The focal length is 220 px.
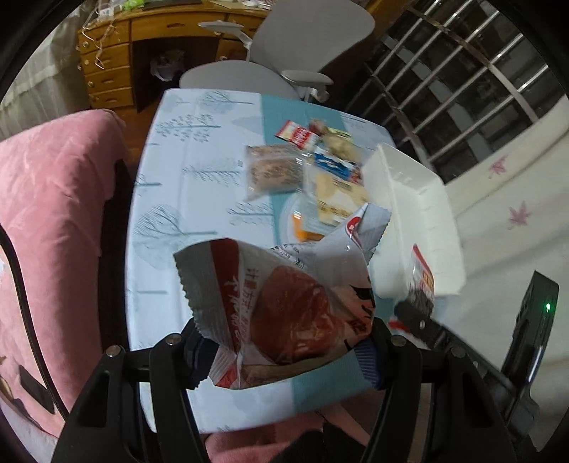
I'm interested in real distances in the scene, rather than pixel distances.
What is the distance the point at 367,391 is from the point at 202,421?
0.285m

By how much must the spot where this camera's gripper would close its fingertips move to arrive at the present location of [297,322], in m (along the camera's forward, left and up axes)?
(-0.057, -0.005, 0.007)

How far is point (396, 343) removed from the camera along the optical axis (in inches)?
2.82

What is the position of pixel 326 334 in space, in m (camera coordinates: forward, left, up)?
(0.076, -0.016, -0.034)

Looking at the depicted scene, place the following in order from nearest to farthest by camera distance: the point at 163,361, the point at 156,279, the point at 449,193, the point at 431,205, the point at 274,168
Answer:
the point at 163,361 → the point at 156,279 → the point at 274,168 → the point at 449,193 → the point at 431,205

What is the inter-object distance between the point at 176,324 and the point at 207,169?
251 millimetres

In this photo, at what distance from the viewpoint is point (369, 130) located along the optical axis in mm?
567

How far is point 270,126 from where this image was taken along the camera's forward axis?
1.401ft

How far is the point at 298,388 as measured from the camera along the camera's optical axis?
0.919 feet

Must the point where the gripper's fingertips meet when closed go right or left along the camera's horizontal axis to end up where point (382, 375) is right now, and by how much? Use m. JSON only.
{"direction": "right", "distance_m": 0.035}

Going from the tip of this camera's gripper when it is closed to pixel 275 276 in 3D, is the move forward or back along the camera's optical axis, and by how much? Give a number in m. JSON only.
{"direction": "back", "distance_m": 0.059}

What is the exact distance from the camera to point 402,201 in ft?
1.638

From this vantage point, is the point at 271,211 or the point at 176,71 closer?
the point at 271,211

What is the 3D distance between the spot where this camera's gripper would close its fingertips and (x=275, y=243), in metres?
0.218

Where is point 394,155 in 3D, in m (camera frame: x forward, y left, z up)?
(0.433, -0.256, 0.200)

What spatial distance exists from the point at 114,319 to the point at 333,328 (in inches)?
29.63

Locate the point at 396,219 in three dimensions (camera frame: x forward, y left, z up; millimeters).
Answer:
(337, -191, 39)

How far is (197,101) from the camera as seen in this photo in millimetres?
391

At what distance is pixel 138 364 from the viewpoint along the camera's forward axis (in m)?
0.060

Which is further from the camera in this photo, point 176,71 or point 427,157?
point 176,71

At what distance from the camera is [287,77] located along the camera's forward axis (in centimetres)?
48.7

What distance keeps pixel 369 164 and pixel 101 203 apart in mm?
792

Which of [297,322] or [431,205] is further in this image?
[431,205]

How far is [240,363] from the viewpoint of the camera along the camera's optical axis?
0.072 meters

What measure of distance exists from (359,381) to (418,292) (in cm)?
23.1

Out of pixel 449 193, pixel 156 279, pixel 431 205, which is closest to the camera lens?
pixel 156 279

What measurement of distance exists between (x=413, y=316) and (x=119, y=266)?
781 millimetres
